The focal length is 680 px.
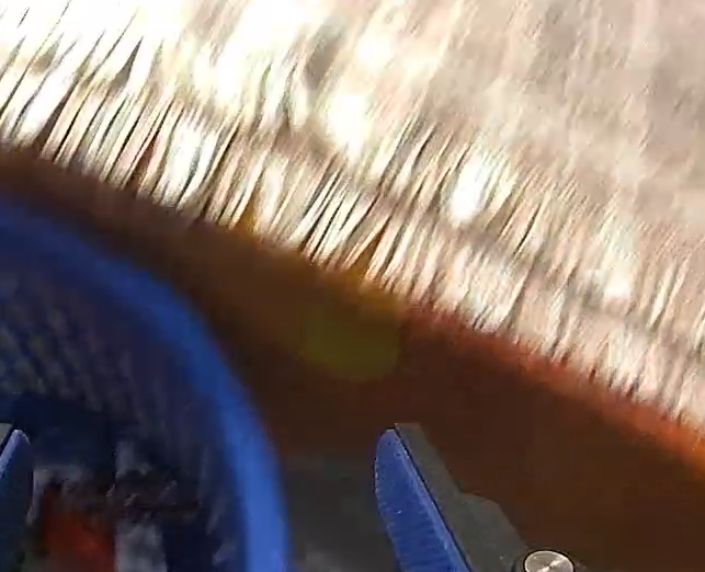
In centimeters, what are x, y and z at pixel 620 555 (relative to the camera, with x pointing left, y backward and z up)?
(-10.1, -21.9, -9.6)

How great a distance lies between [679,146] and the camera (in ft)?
0.601

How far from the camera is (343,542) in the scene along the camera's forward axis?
1.300 feet

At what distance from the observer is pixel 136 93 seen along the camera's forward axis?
15.7cm

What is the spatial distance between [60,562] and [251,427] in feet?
0.635

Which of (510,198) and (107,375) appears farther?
(107,375)

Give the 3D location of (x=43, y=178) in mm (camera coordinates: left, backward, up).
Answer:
(81, -164, 29)

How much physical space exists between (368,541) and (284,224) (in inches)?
12.00

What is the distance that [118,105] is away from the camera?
0.510 feet

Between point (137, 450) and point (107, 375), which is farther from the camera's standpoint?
point (137, 450)

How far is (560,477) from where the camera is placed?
187mm

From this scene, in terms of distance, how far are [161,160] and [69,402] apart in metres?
0.245

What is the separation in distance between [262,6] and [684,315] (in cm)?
14.0

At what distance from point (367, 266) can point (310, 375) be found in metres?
0.061

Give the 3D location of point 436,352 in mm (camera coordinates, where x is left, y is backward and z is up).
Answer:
(-20, -159, -16)

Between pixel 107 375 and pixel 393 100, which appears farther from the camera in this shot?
pixel 107 375

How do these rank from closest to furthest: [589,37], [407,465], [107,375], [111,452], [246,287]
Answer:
[407,465], [246,287], [589,37], [107,375], [111,452]

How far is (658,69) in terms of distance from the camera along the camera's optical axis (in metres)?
0.193

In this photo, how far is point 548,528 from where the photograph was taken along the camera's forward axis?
0.742 feet

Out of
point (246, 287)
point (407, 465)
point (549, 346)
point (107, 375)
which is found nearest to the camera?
point (407, 465)

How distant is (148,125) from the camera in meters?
0.155

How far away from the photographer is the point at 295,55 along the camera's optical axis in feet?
0.552

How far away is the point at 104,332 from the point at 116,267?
0.161 feet
